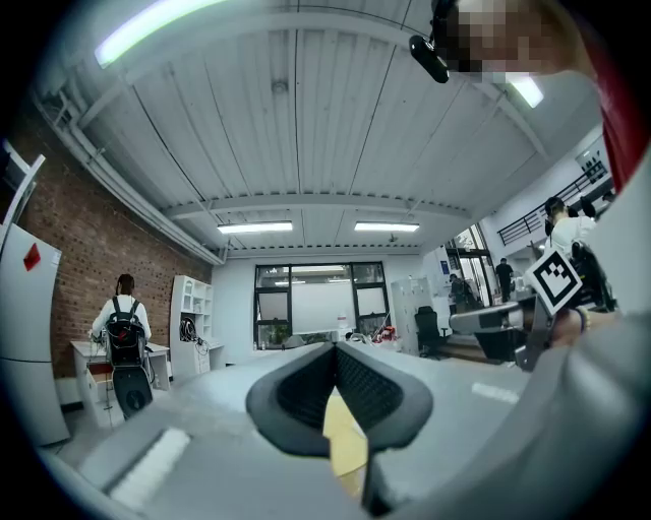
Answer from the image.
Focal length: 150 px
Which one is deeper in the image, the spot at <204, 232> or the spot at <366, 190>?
The spot at <204, 232>
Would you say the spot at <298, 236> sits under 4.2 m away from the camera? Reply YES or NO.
YES
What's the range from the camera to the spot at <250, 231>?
2.17 m
